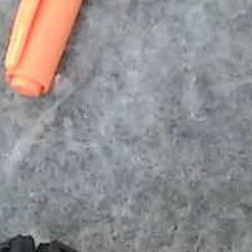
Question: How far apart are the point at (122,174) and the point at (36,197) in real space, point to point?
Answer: 22 mm

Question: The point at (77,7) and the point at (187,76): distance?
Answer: 34 mm

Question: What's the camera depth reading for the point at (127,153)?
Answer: 144 mm

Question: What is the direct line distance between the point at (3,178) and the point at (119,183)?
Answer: 30 mm

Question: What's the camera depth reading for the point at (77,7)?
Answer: 146 mm

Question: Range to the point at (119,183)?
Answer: 142 mm

